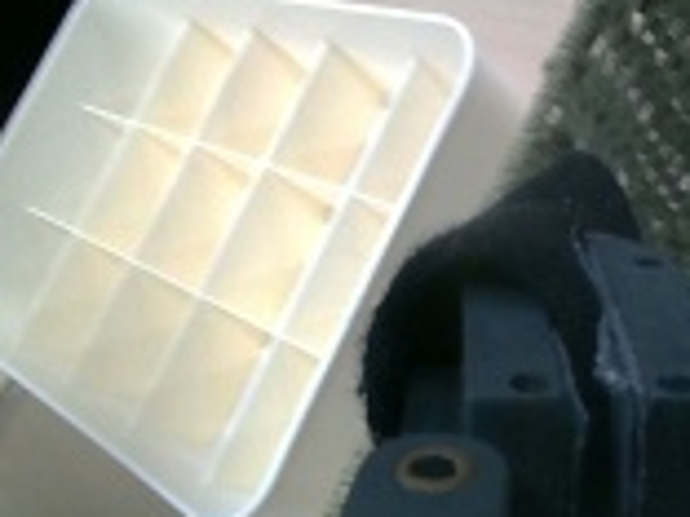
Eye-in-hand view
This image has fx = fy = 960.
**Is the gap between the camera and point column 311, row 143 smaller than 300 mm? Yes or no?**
No.

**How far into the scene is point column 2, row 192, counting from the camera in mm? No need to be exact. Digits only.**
536

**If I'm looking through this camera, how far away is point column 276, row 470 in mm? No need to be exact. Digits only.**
316

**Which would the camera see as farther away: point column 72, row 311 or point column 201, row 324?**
point column 72, row 311

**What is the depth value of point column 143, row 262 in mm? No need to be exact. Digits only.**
465

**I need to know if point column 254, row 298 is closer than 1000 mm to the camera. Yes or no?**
Yes.

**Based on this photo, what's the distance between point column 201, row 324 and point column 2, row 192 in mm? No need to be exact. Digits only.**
174

